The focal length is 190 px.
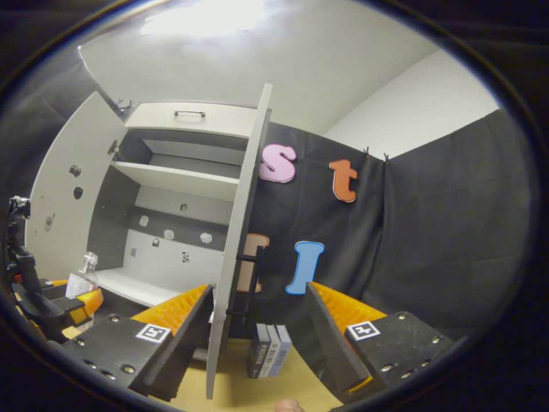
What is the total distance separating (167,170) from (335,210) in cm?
78.7

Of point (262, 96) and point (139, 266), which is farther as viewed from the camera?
point (139, 266)

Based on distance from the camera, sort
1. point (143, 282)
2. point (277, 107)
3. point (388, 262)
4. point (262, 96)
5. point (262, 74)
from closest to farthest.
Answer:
point (262, 96) → point (143, 282) → point (388, 262) → point (262, 74) → point (277, 107)

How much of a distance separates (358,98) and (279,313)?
2.028m

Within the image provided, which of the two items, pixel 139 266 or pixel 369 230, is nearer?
pixel 139 266

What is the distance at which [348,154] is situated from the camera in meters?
1.006

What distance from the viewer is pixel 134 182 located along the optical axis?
1.844 feet

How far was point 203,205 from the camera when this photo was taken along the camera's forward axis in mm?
677

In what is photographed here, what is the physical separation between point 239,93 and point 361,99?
1.178 meters

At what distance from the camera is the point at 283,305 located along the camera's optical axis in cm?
80.4

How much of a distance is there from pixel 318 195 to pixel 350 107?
53.01 inches

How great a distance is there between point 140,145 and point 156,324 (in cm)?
73.6

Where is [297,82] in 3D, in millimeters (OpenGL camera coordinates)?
(243, 1246, -1285)

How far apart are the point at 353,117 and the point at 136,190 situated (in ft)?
6.251

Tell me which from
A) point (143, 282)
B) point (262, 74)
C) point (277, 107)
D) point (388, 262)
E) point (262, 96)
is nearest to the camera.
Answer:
point (262, 96)

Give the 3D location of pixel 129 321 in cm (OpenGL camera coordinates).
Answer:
(-7.5, -7.1, -5.5)

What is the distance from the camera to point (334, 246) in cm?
89.1

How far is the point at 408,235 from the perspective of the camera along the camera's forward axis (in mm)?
772

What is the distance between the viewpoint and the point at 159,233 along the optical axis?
610 millimetres

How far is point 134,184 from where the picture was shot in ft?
1.854

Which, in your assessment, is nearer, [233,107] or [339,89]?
[233,107]

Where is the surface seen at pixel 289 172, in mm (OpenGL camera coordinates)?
(75, 181, -861)

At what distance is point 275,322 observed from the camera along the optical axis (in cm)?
78.2
